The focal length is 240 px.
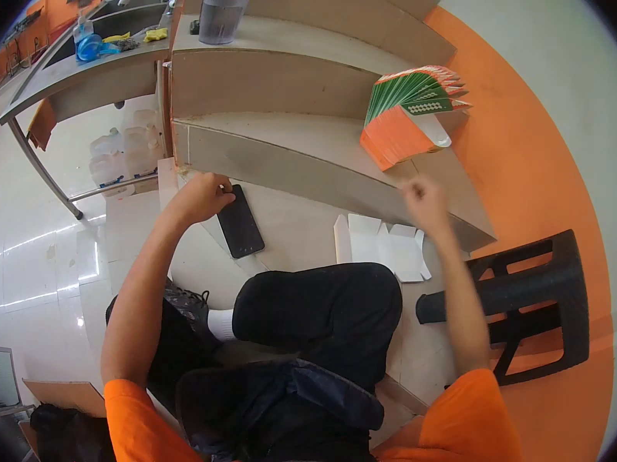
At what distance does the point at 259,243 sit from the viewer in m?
0.481

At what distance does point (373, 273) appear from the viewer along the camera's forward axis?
0.406 metres

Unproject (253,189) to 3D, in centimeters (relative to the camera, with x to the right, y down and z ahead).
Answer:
(-13.0, -10.0, 55.3)

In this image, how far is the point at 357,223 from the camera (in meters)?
0.614

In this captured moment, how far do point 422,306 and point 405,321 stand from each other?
0.077 metres

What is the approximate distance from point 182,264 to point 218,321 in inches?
8.11

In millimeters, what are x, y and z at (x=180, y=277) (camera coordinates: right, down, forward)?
(-331, 118, 545)

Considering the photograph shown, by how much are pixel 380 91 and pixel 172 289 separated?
0.624m

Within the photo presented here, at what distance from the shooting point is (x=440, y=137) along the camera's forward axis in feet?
1.508

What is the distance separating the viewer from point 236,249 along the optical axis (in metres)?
0.468

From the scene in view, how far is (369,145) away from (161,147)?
88.6 centimetres

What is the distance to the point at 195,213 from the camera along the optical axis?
29.4cm

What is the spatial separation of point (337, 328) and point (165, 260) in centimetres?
30.8

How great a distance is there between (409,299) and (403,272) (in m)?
0.079

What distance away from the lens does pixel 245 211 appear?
50.0cm

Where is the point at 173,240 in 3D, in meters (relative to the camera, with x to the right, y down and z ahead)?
(-0.170, 0.010, 0.266)

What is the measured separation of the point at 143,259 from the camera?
0.236 metres

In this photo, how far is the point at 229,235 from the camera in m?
0.475
